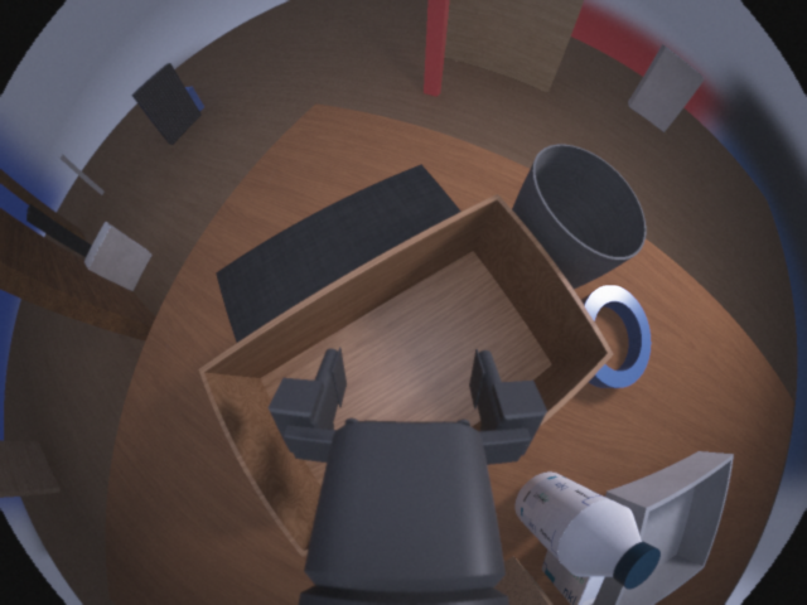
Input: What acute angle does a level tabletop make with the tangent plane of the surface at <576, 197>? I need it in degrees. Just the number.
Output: 86
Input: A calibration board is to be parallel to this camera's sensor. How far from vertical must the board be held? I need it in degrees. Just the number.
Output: 74
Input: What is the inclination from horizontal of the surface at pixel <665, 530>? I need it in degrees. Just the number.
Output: 0
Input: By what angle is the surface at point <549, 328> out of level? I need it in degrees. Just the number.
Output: 90
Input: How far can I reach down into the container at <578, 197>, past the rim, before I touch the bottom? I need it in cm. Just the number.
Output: 10
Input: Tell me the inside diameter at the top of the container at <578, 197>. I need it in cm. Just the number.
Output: 11
